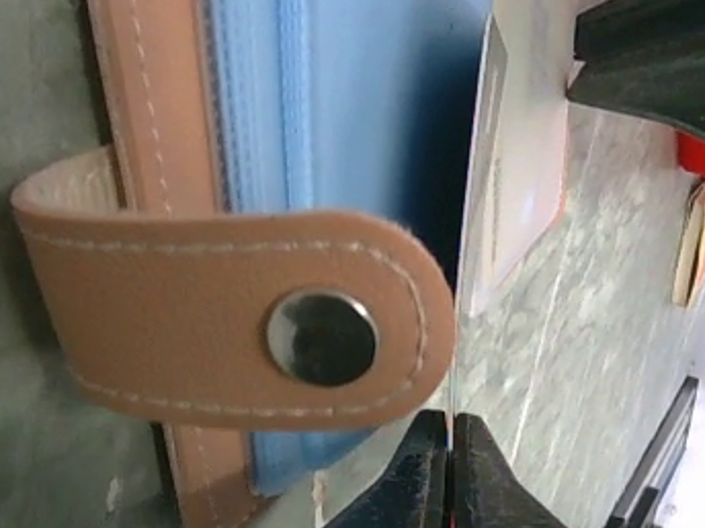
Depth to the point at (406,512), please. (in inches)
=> 3.6in
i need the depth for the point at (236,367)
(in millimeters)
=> 75mm
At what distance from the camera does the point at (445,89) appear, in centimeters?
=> 13.4cm
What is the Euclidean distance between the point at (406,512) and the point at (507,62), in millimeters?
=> 101mm
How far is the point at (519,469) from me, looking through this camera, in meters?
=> 0.272m
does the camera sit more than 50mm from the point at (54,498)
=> Yes
